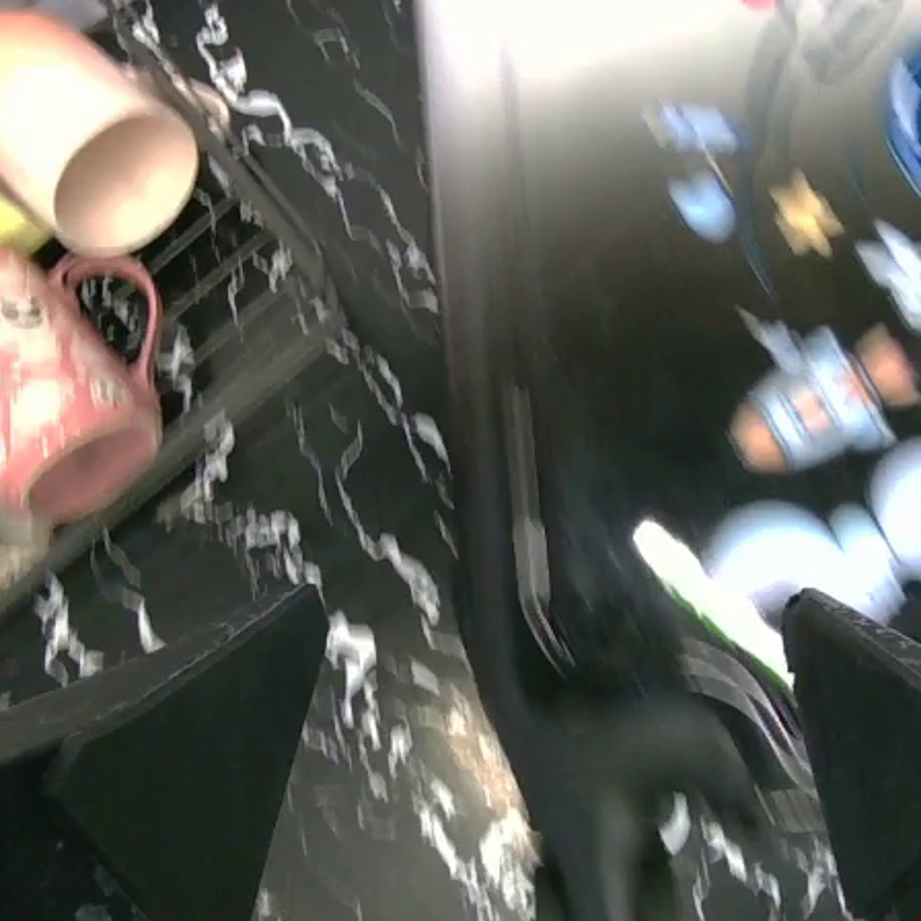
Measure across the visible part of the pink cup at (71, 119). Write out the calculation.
Actual size ≈ 8.1 cm
Opposite edges: (6, 187), (120, 68)
Size in pixels = √((120 − 6)² + (187 − 68)²) = 165 px
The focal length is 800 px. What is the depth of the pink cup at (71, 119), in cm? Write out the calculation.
Distance = focal length × actual size / size in pixels = 800 × 8.1 / 165 = 39.3 cm
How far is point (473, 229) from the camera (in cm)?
24.4
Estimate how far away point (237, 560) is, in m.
0.46
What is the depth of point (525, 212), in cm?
24.6
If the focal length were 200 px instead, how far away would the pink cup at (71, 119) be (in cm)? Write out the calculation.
Distance = focal length × actual size / size in pixels = 200 × 8.1 / 165 = 9.8 cm
